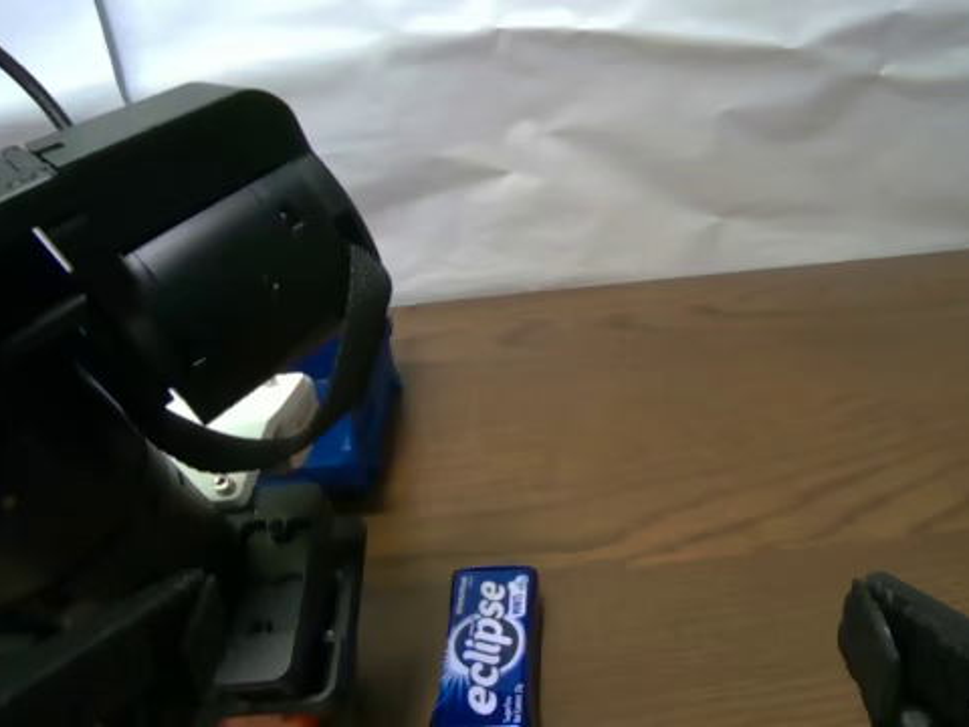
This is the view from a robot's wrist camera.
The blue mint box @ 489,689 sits 6.8 in from the gripper's fingertips.
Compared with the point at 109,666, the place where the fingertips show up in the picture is higher.
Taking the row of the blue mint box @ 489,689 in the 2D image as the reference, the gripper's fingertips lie above it.
